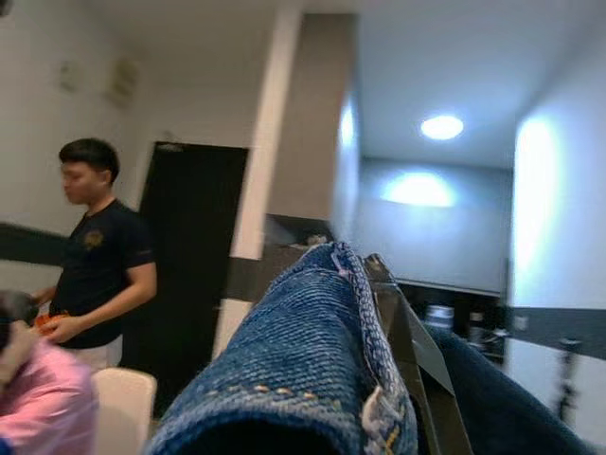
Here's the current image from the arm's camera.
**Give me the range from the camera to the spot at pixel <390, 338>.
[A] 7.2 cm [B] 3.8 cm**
A

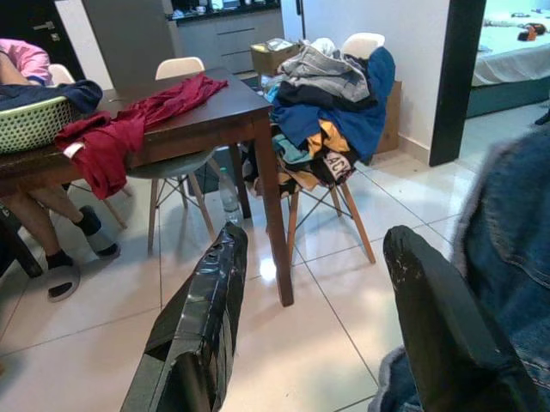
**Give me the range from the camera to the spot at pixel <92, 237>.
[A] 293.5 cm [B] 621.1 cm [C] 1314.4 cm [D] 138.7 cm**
D

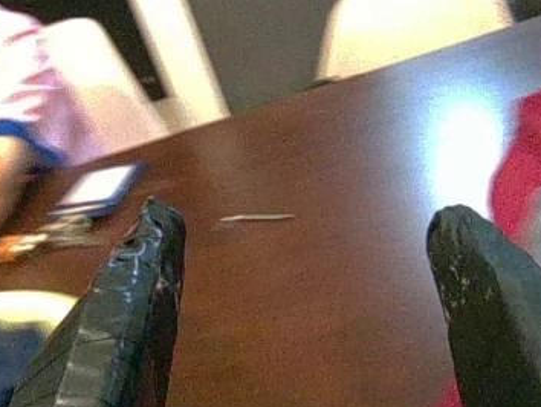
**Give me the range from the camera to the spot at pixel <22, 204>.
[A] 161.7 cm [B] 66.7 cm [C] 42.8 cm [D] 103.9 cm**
B

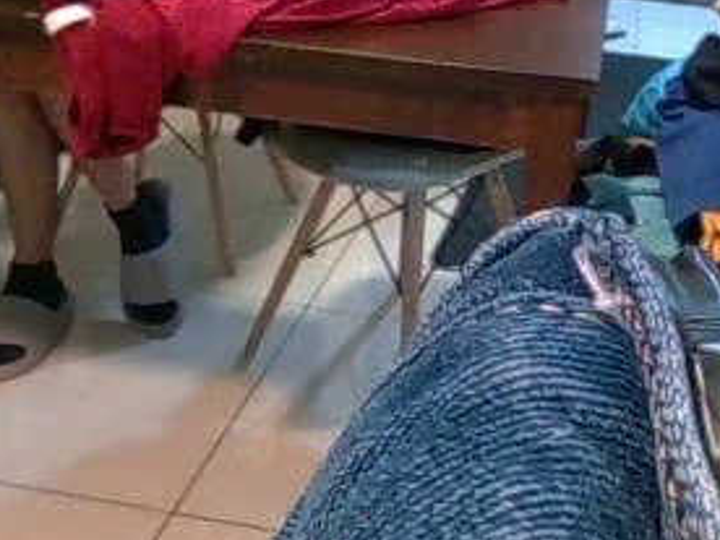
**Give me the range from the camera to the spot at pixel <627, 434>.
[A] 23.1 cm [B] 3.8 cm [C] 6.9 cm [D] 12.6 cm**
C

